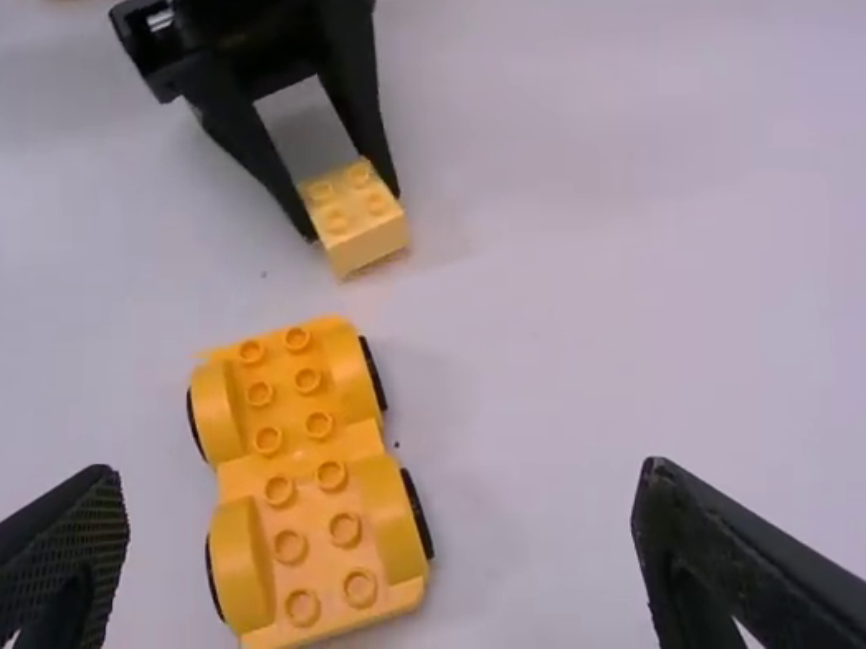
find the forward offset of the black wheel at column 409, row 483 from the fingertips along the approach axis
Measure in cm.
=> 7.2 cm
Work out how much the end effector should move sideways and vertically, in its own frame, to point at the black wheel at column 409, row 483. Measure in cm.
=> Right 1.0 cm and down 6.8 cm
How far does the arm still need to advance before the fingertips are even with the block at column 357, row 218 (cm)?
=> 15.5 cm
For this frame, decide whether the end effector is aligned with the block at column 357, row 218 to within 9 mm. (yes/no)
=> No
